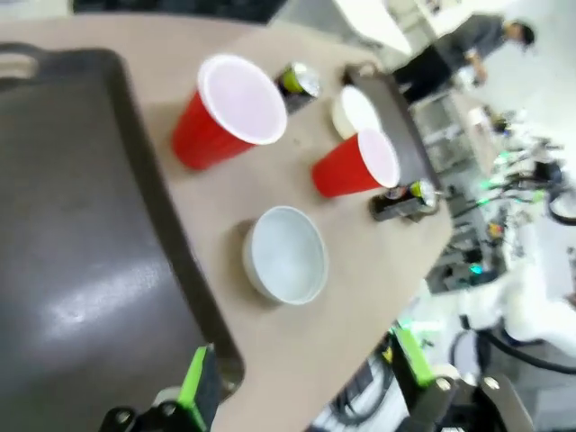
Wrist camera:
At what distance from the camera does pixel <76, 16> appear? Answer: 28.1 centimetres
How far does the camera sit from pixel <448, 233>? Answer: 83.2 centimetres
Taking depth into account, what's the distance between pixel <469, 158> and pixel <282, 124>? Answer: 210.3 centimetres
How far away does pixel <437, 409> sit from the point where this was shot? Answer: 7.2 centimetres
